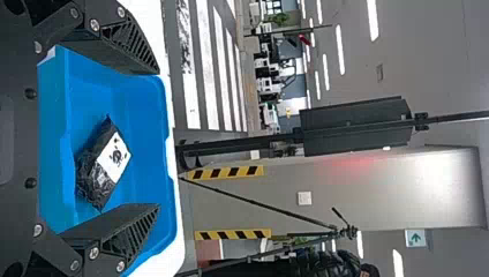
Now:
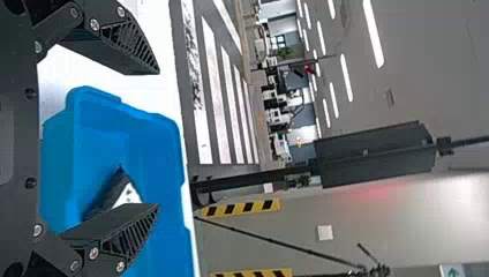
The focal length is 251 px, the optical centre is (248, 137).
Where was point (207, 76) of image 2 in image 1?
[197, 40]
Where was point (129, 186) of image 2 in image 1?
[116, 135]
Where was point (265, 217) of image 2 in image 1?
[249, 182]
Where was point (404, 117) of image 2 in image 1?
[391, 93]
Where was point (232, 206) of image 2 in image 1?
[218, 170]
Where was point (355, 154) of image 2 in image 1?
[338, 125]
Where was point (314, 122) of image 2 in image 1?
[304, 94]
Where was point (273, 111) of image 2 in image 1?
[265, 80]
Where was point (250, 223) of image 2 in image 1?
[235, 186]
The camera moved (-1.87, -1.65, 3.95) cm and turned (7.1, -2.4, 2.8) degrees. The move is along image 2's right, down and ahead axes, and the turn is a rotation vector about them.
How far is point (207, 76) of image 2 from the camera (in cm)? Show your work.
Same point in image 1: (197, 40)
Lens distortion: small
Without the rotation = (197, 40) rotated by (-7.1, 2.4, -2.8) degrees = (206, 77)
Parallax in x = 206 - 207 = -1 px, too small to triangulate
Depth ≈ 340.5 cm
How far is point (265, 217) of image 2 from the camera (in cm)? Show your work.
Same point in image 1: (249, 182)
Lens distortion: small
Without the rotation = (249, 182) rotated by (-7.1, 2.4, -2.8) degrees = (263, 215)
Parallax in x = 263 - 265 = -2 px, too small to triangulate
Depth ≈ 240.1 cm
